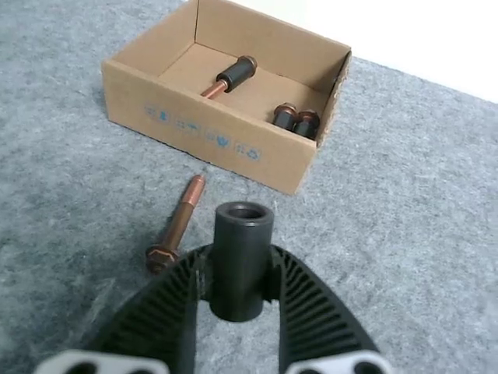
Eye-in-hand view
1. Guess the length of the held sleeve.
4.1 cm
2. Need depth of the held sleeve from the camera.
11.4 cm
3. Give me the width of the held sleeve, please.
2.0 cm
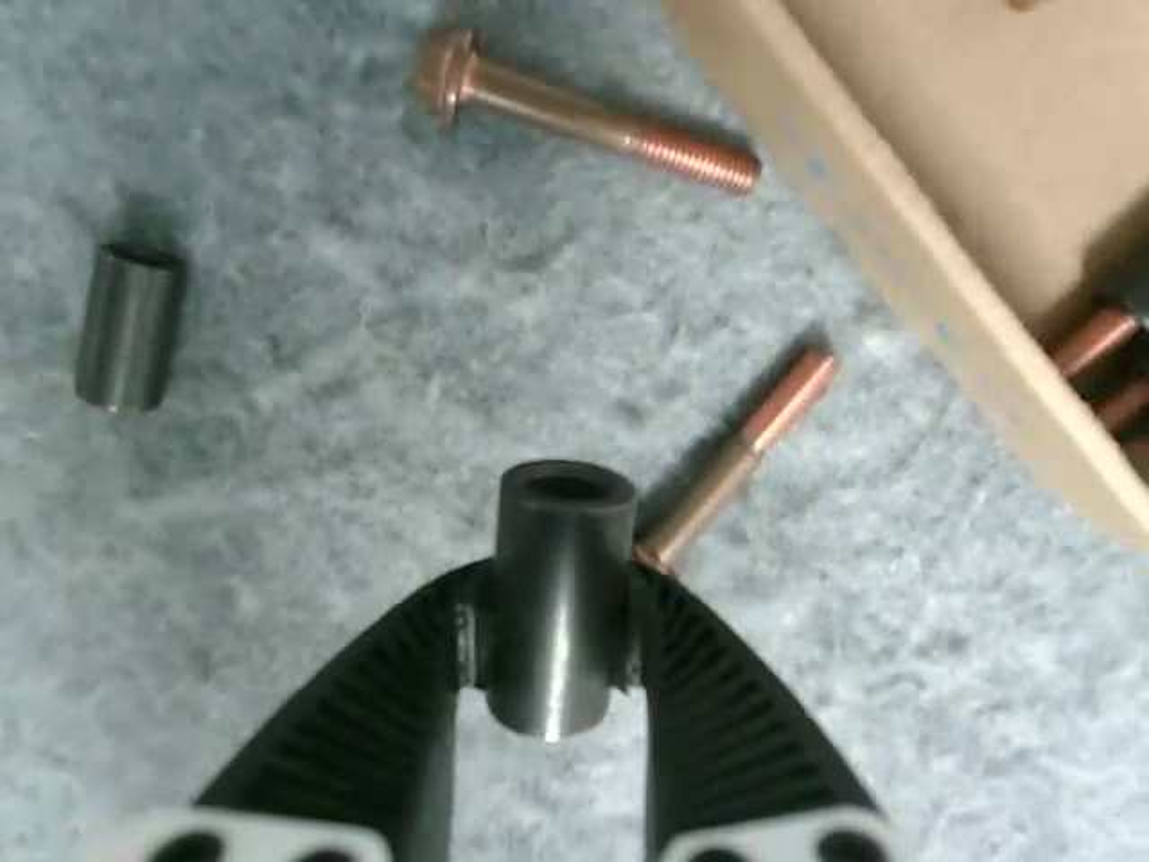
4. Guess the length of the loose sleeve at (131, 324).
3.7 cm
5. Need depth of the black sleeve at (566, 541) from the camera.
10.7 cm
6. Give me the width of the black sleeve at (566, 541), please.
2.3 cm
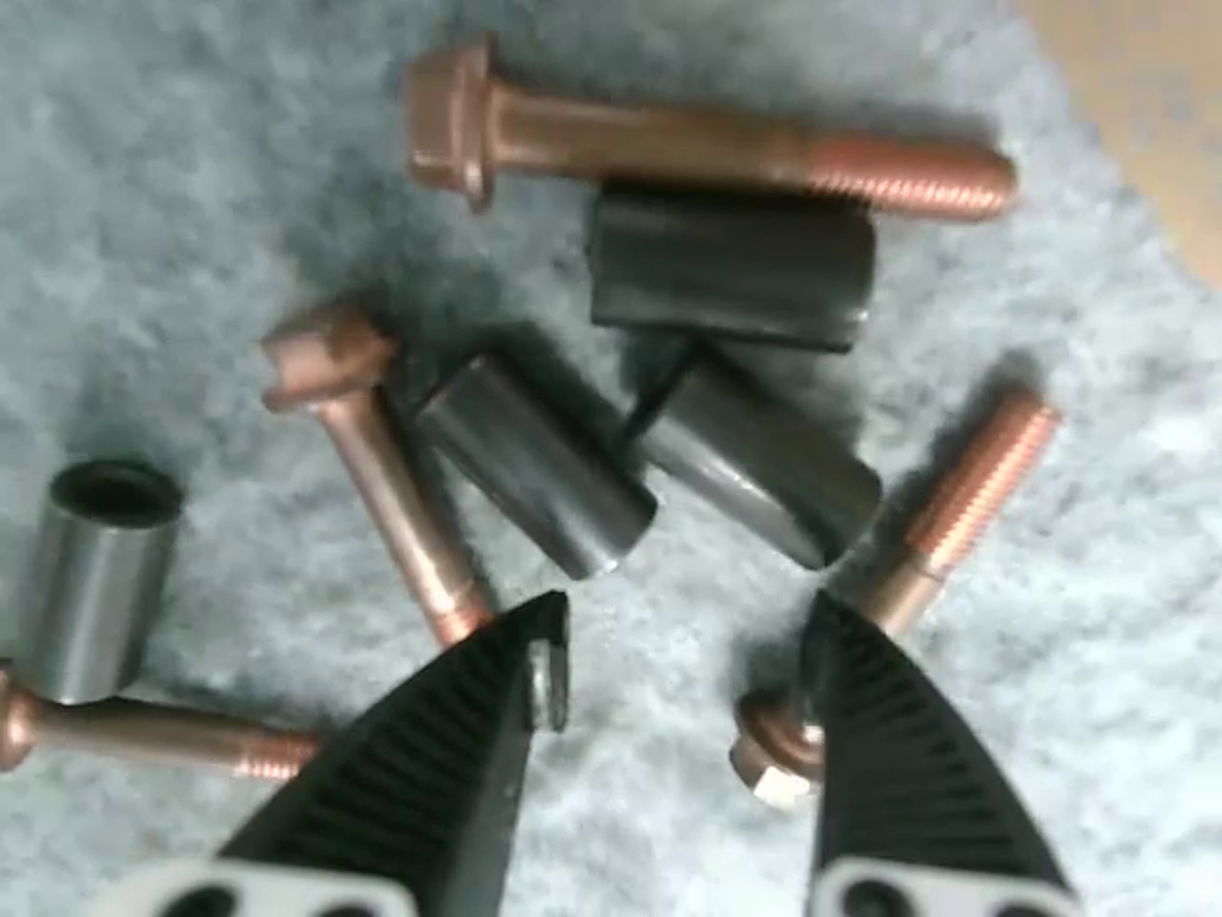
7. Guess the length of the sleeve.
3.4 cm
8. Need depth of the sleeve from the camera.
11.6 cm
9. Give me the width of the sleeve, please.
1.6 cm
